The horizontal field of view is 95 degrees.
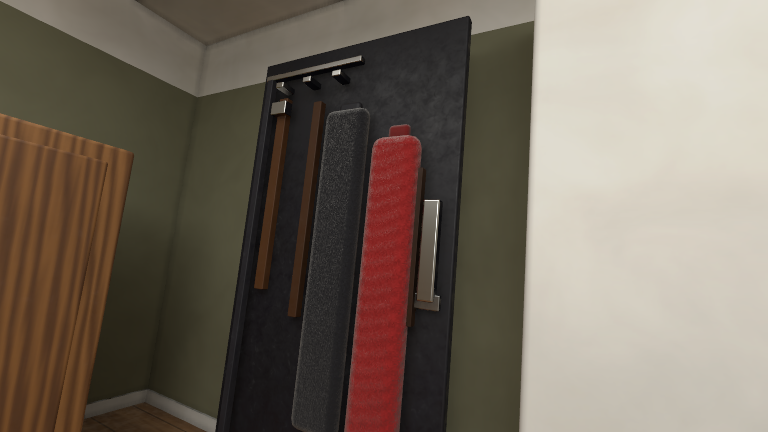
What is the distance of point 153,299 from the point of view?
8.115ft

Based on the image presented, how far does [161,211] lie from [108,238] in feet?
4.41

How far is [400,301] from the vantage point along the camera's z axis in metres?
1.35

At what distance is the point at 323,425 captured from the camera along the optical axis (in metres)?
1.42

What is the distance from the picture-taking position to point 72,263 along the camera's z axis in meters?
1.20

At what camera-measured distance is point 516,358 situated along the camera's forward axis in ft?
4.60

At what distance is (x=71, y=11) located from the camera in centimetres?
204.8

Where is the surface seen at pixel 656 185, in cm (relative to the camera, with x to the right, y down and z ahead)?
(57.4, -6.4, 74.6)

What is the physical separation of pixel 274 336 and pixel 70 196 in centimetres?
97.8

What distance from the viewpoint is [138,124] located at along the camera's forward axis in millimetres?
2370

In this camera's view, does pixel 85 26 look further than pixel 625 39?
Yes

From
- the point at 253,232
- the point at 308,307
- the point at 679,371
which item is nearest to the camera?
the point at 679,371

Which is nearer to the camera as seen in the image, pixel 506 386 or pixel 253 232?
pixel 506 386

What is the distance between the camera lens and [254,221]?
183.7 centimetres

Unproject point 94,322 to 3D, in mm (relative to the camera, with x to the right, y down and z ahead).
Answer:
(-1035, 381, 1264)

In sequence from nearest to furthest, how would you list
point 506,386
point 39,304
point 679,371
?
1. point 679,371
2. point 39,304
3. point 506,386

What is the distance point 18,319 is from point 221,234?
4.187 feet

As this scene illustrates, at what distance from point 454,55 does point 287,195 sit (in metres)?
1.03

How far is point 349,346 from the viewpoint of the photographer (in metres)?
1.50

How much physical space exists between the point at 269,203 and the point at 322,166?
1.239ft

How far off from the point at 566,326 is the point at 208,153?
99.81 inches

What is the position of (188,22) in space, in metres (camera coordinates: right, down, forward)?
(-1.393, -1.378, 2.519)
